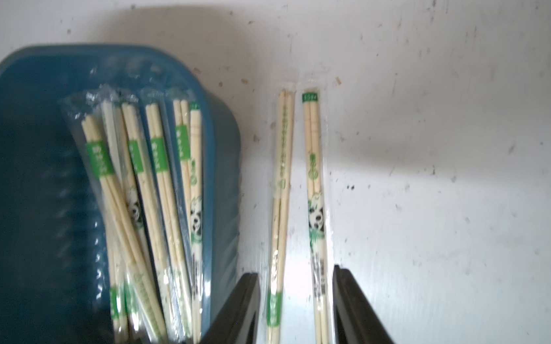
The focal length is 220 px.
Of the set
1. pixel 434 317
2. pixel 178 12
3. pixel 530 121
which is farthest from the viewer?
pixel 178 12

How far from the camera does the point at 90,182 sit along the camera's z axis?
0.211 m

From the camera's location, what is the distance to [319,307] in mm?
181

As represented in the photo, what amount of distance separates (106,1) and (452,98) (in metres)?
0.292

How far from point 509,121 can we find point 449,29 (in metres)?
0.072

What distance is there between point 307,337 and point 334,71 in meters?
0.199

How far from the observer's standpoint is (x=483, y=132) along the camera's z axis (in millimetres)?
141

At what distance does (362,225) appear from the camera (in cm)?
16.6

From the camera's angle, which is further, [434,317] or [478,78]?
[434,317]

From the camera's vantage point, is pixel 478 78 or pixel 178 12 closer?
pixel 478 78

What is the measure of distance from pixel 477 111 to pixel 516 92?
0.025m

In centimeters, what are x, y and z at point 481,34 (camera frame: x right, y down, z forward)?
(14.0, -8.7, 13.5)

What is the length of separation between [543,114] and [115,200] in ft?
1.070

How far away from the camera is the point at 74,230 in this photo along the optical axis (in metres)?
0.207

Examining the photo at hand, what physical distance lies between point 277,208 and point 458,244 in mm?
134

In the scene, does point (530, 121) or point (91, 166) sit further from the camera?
point (91, 166)

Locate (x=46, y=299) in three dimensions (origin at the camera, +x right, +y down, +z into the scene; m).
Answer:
(-0.183, 0.095, 0.197)

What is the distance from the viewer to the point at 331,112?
6.40 inches

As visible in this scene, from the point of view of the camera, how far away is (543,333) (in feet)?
0.478

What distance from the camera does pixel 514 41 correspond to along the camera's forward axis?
0.432ft

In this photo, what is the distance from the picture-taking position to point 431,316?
16.2cm

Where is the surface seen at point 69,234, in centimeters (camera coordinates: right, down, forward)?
(-17.5, 4.9, 20.5)

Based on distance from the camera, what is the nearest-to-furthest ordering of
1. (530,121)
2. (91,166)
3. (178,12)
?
(530,121), (178,12), (91,166)
